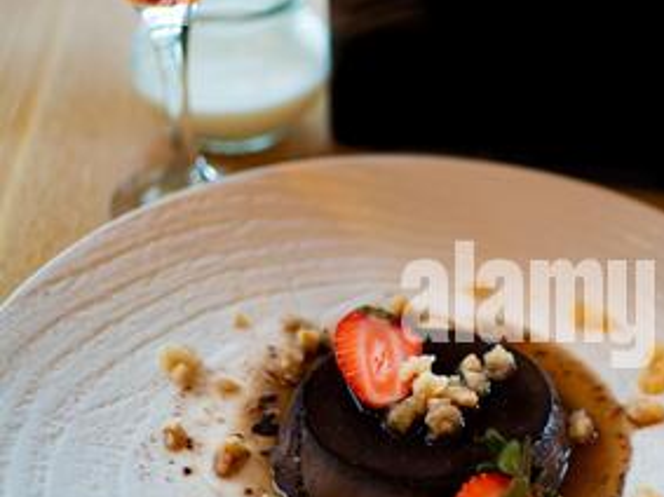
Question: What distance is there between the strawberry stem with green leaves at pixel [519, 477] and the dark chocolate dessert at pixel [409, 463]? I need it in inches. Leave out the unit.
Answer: 1.5

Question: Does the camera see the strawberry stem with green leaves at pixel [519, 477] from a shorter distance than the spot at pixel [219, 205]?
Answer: yes

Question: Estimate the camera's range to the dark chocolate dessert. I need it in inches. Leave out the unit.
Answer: 22.0

